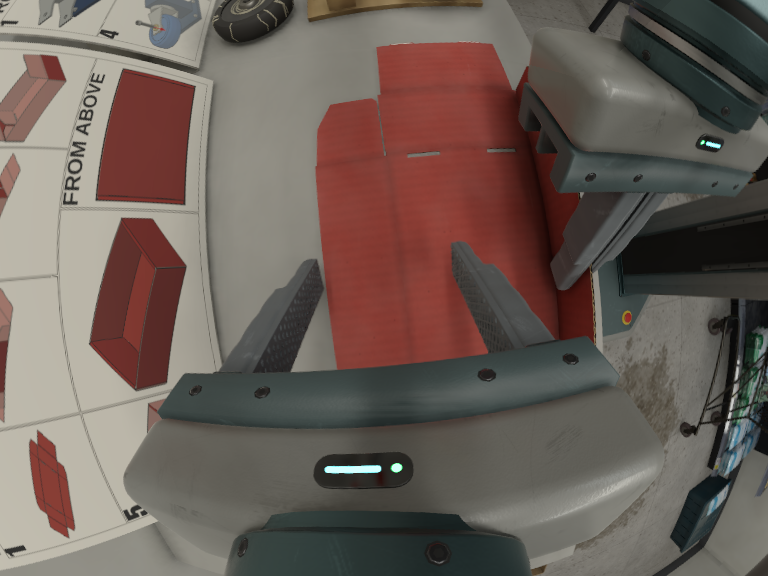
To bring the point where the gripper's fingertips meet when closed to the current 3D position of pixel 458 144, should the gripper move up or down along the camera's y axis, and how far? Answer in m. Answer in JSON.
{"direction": "up", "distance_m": 0.108}

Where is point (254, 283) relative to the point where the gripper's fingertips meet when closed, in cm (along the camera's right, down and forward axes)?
(-11.3, 1.1, 4.0)

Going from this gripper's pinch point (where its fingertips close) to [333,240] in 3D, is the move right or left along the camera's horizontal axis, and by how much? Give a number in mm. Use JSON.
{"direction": "left", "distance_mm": 42}

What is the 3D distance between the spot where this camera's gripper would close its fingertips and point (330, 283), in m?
0.057

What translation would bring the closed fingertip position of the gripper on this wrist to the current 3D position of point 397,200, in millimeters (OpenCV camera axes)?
(10, -56, 31)

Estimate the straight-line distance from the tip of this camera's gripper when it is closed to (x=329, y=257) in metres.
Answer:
0.057

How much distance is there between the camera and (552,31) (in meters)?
0.066

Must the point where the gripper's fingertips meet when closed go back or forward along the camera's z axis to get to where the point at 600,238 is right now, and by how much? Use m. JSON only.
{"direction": "back", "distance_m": 0.068}

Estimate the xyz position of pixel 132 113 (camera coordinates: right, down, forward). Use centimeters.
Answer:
(-22.3, -15.5, 17.3)

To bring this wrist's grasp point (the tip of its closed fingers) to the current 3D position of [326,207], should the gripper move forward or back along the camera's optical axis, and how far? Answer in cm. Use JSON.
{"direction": "forward", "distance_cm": 3.4}

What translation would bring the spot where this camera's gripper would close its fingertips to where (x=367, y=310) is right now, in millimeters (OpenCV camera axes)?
(-14, 33, 33)

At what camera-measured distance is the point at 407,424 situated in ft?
0.202

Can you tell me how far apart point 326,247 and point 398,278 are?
0.063 m

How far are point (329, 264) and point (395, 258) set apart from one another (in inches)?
2.09

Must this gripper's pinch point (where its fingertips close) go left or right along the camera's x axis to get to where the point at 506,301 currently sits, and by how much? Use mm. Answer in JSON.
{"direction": "right", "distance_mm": 50}

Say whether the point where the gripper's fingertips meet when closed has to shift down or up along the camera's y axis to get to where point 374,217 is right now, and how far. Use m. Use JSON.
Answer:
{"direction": "up", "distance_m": 0.042}

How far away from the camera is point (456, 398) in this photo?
6.5cm

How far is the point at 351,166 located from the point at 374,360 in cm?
16.1

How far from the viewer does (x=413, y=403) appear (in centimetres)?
6.6

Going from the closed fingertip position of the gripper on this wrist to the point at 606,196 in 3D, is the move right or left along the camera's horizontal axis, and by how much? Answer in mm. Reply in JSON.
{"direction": "right", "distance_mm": 111}
